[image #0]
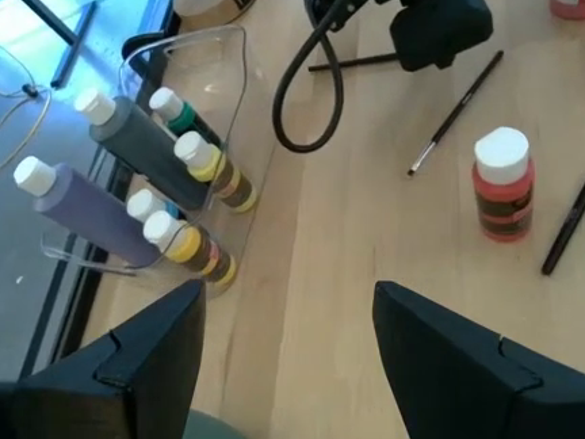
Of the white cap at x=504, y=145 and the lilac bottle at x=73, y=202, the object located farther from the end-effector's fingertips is the lilac bottle.
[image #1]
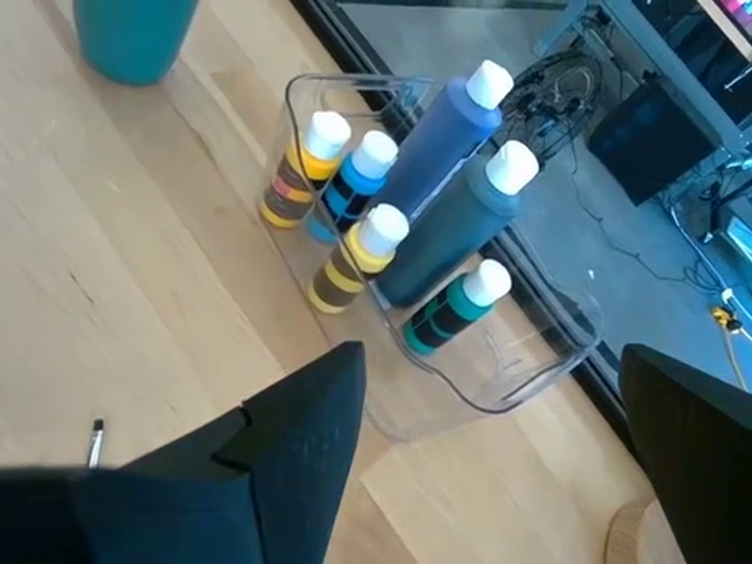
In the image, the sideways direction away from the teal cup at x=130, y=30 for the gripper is right.
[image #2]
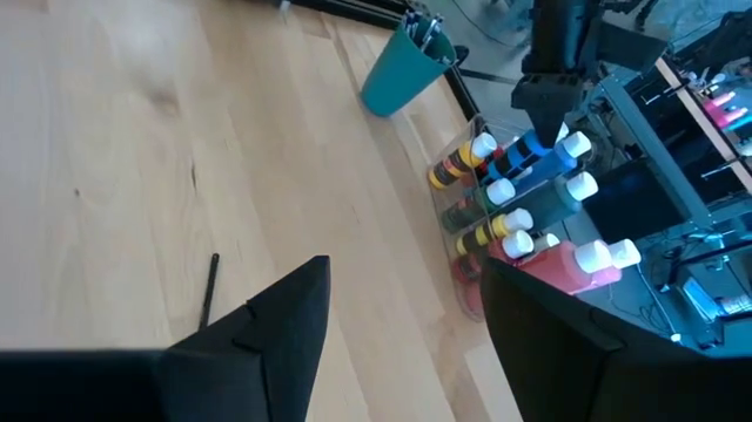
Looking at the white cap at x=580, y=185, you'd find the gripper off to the left in this shot.
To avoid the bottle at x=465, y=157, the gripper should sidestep left.
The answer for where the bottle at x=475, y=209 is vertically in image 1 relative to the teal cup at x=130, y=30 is down.
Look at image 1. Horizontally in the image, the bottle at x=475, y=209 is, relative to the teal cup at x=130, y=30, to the right.
